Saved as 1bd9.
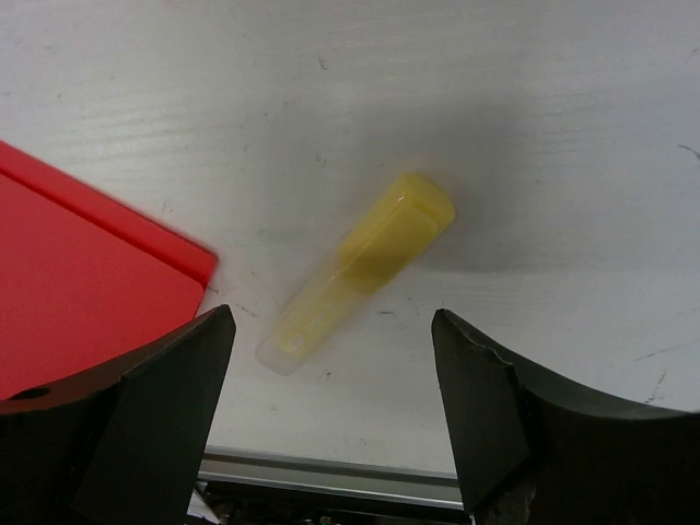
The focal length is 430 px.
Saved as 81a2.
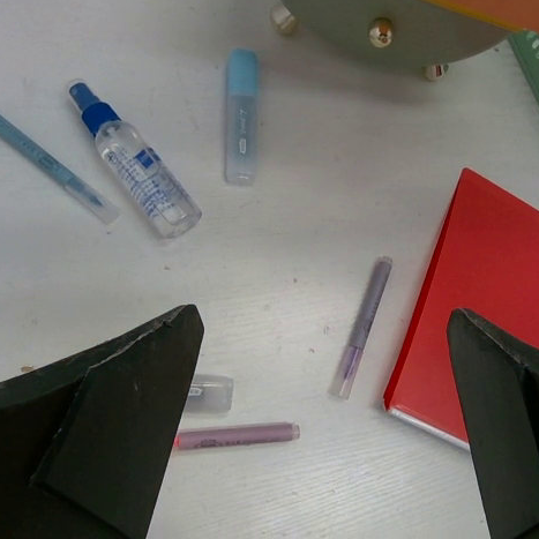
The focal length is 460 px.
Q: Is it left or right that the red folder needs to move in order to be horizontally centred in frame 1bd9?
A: right
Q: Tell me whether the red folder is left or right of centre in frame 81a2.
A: right
